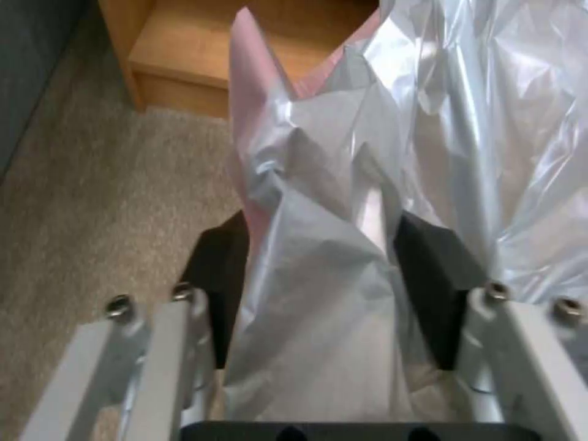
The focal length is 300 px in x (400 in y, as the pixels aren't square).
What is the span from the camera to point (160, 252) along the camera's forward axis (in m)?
0.372

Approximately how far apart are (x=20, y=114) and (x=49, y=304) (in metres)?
0.211

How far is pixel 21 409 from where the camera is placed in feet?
0.965

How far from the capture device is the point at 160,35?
15.52 inches

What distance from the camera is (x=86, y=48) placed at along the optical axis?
476mm

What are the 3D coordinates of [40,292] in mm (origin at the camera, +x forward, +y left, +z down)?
(334, 286, 62)

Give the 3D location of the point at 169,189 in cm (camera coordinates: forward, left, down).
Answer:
(40.4, 16.8, -3.1)

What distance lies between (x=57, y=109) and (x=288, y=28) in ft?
1.131

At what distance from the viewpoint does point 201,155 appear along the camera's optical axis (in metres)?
0.427

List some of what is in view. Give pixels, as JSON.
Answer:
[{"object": "bag", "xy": [490, 123]}]

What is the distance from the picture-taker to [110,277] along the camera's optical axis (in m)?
0.352

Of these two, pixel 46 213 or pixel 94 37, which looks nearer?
pixel 46 213

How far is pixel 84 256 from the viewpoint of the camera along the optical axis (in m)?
0.357

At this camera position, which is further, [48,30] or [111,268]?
[48,30]

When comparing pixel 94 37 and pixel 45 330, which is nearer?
pixel 45 330

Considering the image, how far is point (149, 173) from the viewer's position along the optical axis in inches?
16.14

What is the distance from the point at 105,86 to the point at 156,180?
15.7 cm

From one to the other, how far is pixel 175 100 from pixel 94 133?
11.9 centimetres
